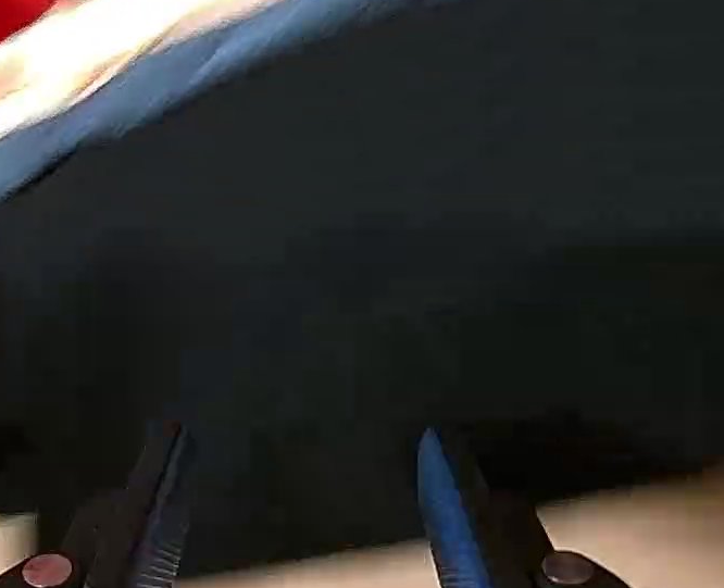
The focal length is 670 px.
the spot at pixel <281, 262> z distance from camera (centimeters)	23.6
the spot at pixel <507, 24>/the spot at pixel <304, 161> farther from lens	spot at pixel <304, 161>
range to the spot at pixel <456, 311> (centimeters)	20.1
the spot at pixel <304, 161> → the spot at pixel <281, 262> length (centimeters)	3.7
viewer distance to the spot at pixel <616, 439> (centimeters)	17.5
